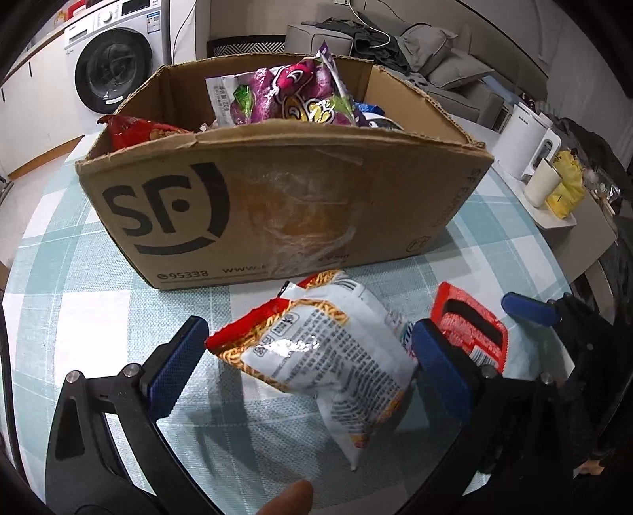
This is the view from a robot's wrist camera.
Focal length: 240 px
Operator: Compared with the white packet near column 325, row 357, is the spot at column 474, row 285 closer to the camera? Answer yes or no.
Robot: no
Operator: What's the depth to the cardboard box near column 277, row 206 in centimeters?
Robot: 10.1 cm
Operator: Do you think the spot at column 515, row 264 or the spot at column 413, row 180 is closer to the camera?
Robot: the spot at column 413, row 180
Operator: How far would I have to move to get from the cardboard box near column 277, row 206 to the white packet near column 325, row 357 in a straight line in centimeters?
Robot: 6.4 cm
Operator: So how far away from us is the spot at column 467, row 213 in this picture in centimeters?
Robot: 23.0 cm
